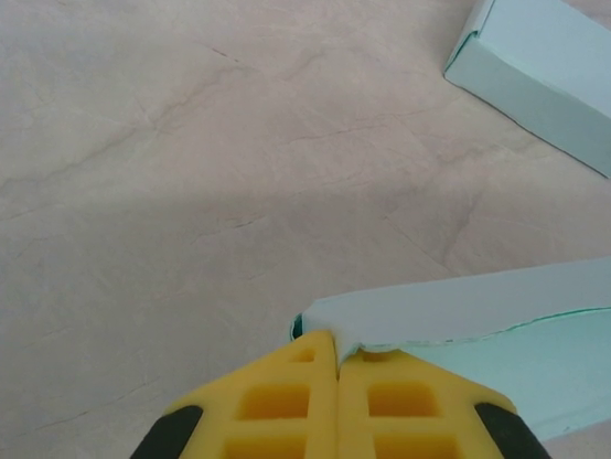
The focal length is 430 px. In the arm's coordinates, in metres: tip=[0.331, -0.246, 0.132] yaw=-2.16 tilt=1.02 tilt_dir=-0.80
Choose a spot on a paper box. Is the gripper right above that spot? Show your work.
Paper box: pixel (576, 84)
Where the gripper would land: (250, 404)
Error right in the image ~ 0.197 m
Error up in the image ~ 0.199 m
Image right, in the arm's axes = (cos(yaw), sin(yaw)) = (cos(-2.16), sin(-2.16)) = (-0.556, -0.831)
Image up, in the arm's axes = (-sin(yaw), cos(yaw)) = (0.831, -0.556)
Move = error right * image right + error up * image up = 0.197 * (-0.556, -0.831) + 0.199 * (0.831, -0.556) = (0.056, -0.274) m
New position = tip + move = (0.331, -0.246) + (0.056, -0.274) = (0.387, -0.520) m
Distance to move = sqrt(0.056**2 + (-0.274)**2) = 0.280 m
Lined up (within 0.02 m)? 0.280 >= 0.02, so no
